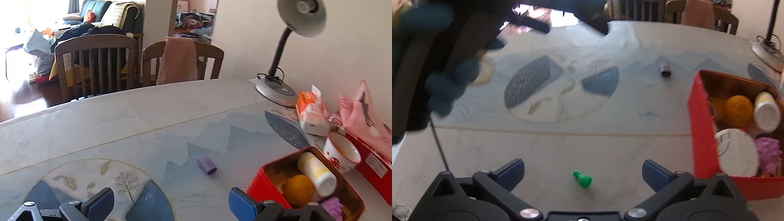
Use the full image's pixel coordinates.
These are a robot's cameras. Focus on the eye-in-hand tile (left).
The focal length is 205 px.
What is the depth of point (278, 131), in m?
0.482
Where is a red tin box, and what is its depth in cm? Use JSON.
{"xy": [264, 189], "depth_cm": 27.8}
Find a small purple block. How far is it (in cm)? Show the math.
Position in the image: (207, 166)
Edge pixels: (199, 157), (213, 173)
Span in the image = √((213 − 199)² + (173 − 157)²) = 21 px
Real span ≈ 3.7 cm
Distance from the camera = focal length × real span ÷ span in the image = 205 × 3.7 ÷ 21 = 36.1 cm
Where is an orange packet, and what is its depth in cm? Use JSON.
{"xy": [310, 112], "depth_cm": 46.3}
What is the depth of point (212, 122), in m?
0.466
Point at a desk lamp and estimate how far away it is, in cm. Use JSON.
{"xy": [297, 20], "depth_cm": 39.2}
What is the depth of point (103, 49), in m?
1.001
